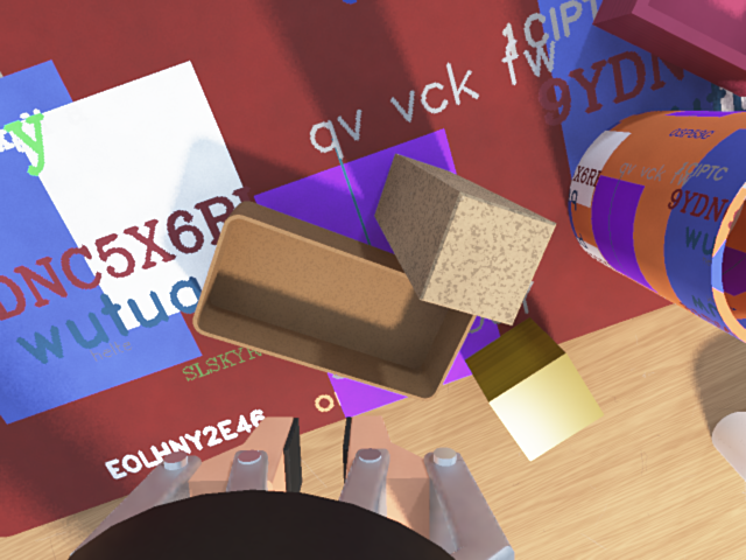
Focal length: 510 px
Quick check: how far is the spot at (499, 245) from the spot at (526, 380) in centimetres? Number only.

13

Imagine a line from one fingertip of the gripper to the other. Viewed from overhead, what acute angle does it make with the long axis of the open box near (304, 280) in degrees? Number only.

23

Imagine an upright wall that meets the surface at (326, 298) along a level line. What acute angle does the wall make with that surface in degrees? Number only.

90

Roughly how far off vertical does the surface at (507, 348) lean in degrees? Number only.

0

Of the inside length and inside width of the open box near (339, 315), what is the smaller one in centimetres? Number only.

6

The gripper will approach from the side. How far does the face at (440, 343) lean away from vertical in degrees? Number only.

1

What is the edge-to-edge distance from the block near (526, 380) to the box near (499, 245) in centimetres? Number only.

8

